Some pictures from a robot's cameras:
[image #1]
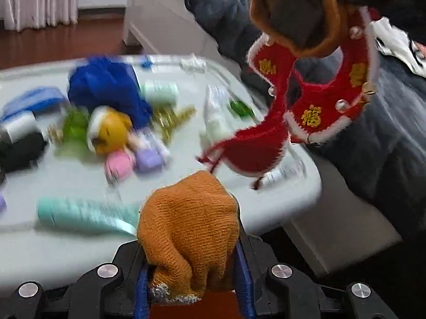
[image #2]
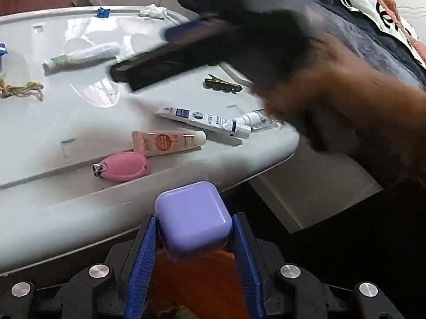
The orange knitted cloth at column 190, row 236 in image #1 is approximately 37 mm in width.
